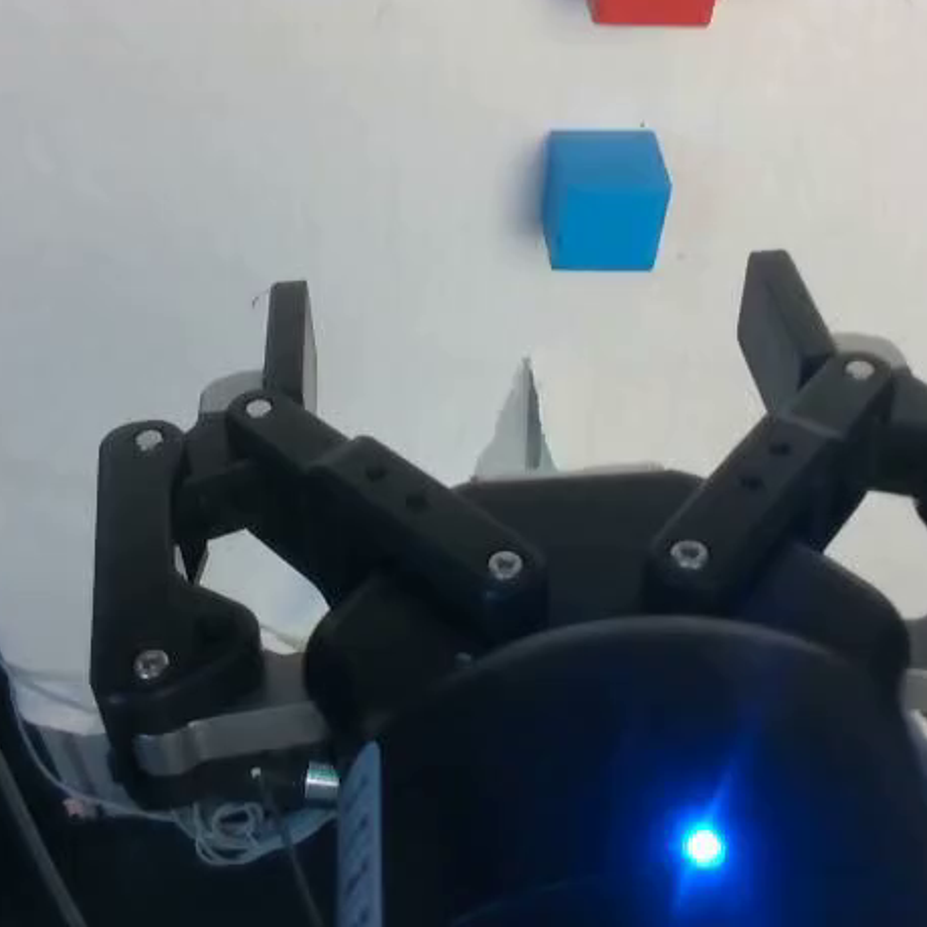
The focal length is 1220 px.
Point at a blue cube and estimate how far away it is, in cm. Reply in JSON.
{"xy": [606, 196], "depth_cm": 55.8}
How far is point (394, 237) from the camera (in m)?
0.637
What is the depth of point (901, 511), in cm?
79.8
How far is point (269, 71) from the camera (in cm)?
57.0
